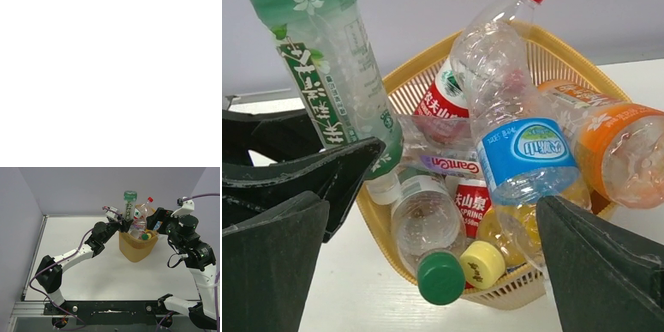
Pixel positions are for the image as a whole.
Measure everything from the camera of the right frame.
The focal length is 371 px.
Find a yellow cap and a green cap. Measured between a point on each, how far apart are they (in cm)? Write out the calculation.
Yellow cap: at (481, 264), depth ≈ 25.8 cm
Green cap: at (441, 277), depth ≈ 24.4 cm
Difference across the image ≈ 2.9 cm
Depth difference = 25.8 - 24.4 = 1.4 cm
Distance = √(difference across the image² + depth difference²) = √(2.9² + 1.4²) = 3.2 cm
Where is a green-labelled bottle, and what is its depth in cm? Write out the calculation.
Location: (319, 52)
Edge pixels: (296, 88), (375, 58)
Size in the image = √((375 - 296)² + (88 - 58)²) = 85 px
Physical size ≈ 5.8 cm
Depth = focal length × physical size / size in the image = 371 × 5.8 / 85 = 25.3 cm
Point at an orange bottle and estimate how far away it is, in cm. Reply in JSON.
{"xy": [624, 142], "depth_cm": 21.8}
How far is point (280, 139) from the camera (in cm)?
30.9
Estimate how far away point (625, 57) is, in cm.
67.1
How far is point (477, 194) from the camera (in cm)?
35.0
